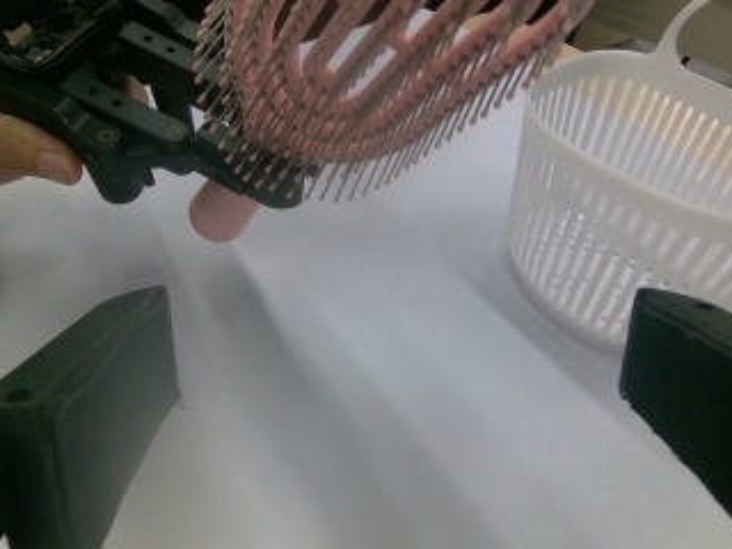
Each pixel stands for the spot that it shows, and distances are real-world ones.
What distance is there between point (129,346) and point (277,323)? Approx. 19.1 centimeters
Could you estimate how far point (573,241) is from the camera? Approx. 22.4 centimeters
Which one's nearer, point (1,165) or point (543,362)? Point (1,165)
